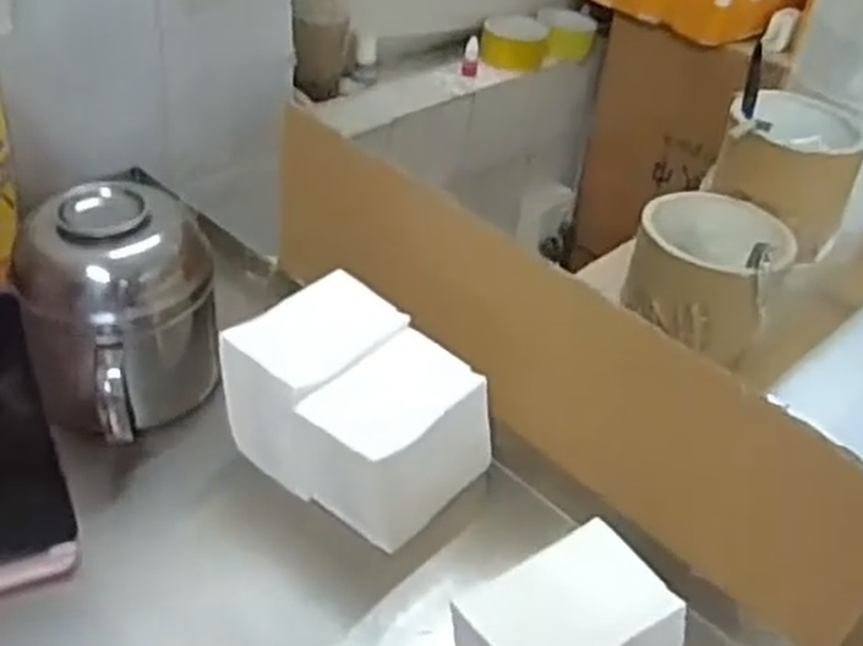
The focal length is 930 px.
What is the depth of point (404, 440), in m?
0.55
